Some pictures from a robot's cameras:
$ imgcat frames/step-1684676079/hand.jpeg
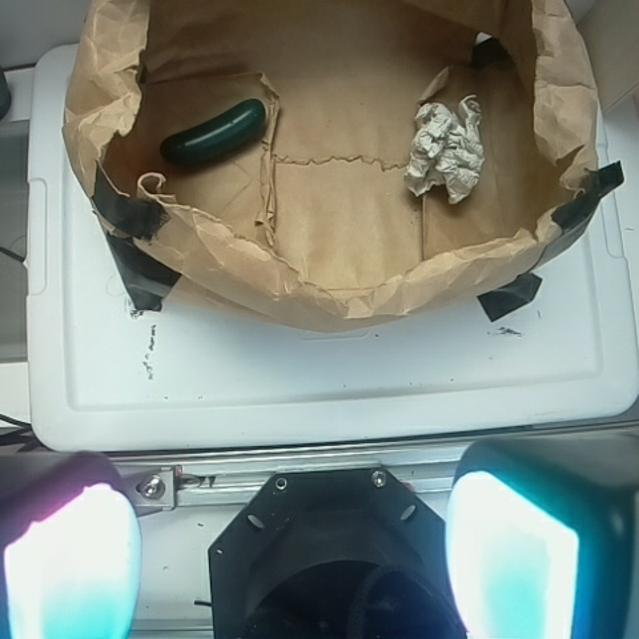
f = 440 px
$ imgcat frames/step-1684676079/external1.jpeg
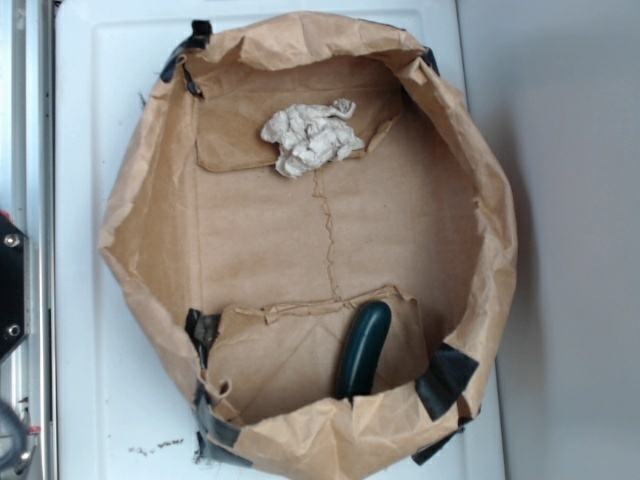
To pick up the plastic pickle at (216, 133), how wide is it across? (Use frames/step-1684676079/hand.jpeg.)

2.6 centimetres

